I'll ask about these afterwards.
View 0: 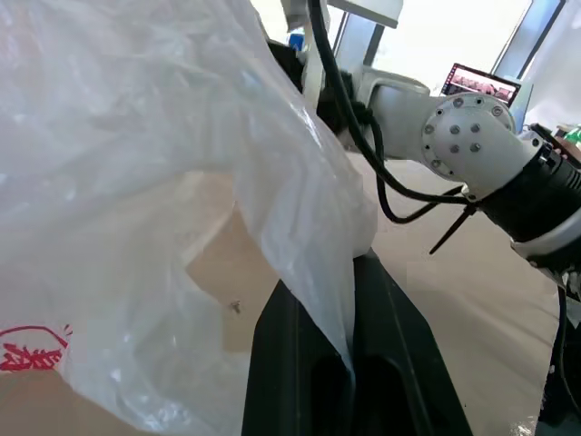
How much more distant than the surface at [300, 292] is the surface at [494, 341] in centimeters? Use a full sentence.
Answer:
In this image, the surface at [494, 341] is behind the surface at [300, 292] by roughly 21.1 cm.
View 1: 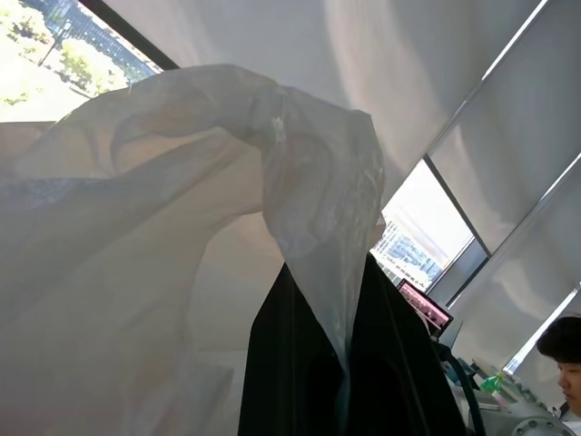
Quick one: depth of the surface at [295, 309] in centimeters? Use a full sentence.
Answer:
In this image, the depth of the surface at [295, 309] is roughly 6.4 cm.
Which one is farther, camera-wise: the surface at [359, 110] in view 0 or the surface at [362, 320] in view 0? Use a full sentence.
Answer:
Between the surface at [359, 110] in view 0 and the surface at [362, 320] in view 0, the more distant from the lens is the surface at [359, 110] in view 0.
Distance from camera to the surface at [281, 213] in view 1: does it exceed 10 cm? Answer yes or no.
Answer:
no
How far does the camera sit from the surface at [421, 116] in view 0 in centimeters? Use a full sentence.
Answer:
The camera is separated from the surface at [421, 116] in view 0 by 24.1 cm.
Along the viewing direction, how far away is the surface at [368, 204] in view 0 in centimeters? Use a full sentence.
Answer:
The camera is separated from the surface at [368, 204] in view 0 by 7.6 cm.
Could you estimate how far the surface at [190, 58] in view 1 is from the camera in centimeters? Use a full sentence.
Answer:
The estimated depth of the surface at [190, 58] in view 1 from the camera is 82.5 cm.
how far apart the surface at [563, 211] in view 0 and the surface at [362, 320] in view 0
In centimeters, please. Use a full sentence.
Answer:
The surface at [563, 211] in view 0 and the surface at [362, 320] in view 0 sit about 22.5 cm from each other.
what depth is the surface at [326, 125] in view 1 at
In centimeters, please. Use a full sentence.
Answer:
The picture puts the surface at [326, 125] in view 1 at a depth of 8.2 cm.
